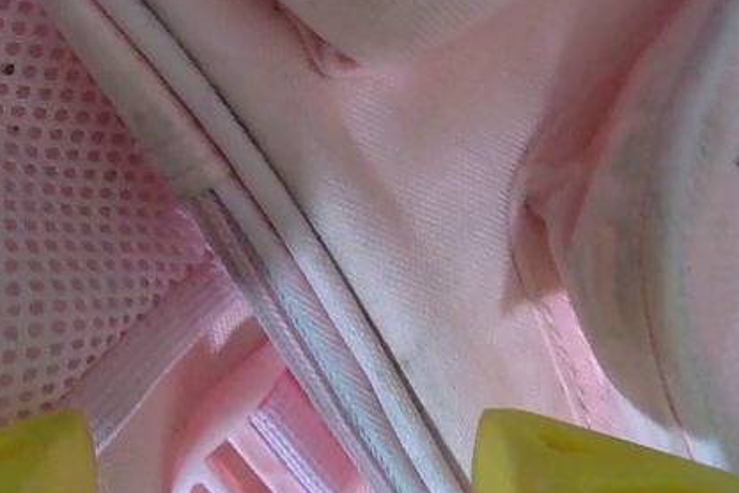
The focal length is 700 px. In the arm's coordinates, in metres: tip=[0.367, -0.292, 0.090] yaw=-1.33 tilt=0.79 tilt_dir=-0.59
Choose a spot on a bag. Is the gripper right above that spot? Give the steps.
Bag: at (64, 178)
Going straight down, the gripper lands at: (219, 419)
Offset right in the image ≈ -0.025 m
Offset up in the image ≈ 0.036 m
Image right, in the arm's axes = (cos(yaw), sin(yaw)) = (cos(-1.33), sin(-1.33)) = (0.238, -0.971)
Image up, in the arm's axes = (-sin(yaw), cos(yaw)) = (0.971, 0.238)
Move = offset right × image right + offset up × image up = -0.025 × (0.238, -0.971) + 0.036 × (0.971, 0.238) = (0.029, 0.033) m
Goal = tip + move = (0.367, -0.292) + (0.029, 0.033) = (0.396, -0.259) m
Length of the move = √(0.029² + 0.033²) = 0.044 m
Lined up (within 0.02 m)? 0.044 ≥ 0.02, so no
